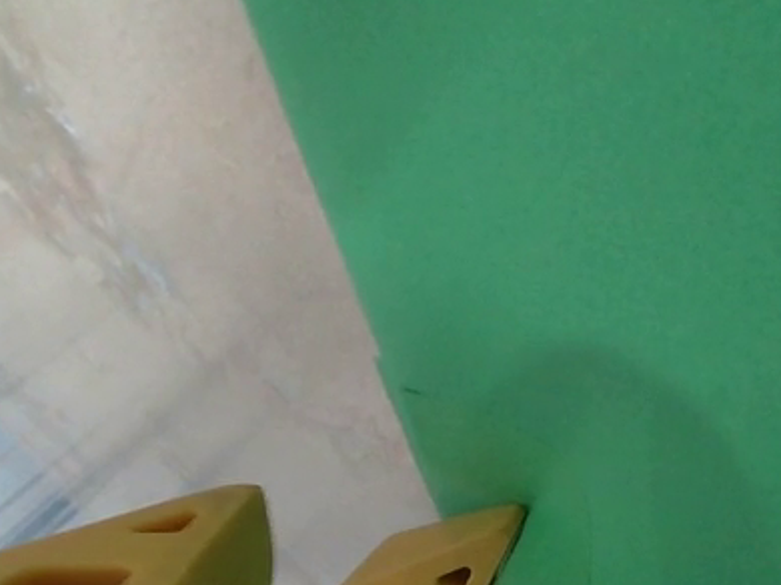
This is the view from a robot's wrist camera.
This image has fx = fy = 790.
What is the fingertip distance to the green paper sheet at (709,91) (millimetres)? Reply in plain English. Straight-line range from the fingertips to the green paper sheet at (709,91): 58 mm.
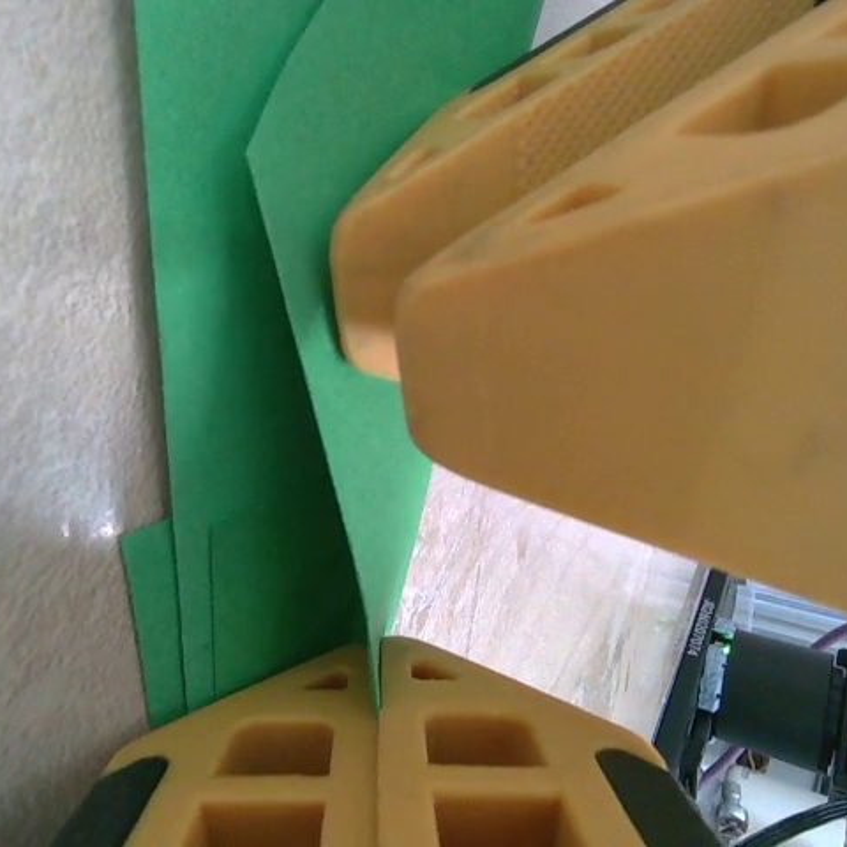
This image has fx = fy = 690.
What is the fingertip distance to the green paper at (147,547) (millimetres)? Reply in plain English. Straight-line range from the fingertips to the green paper at (147,547): 41 mm.
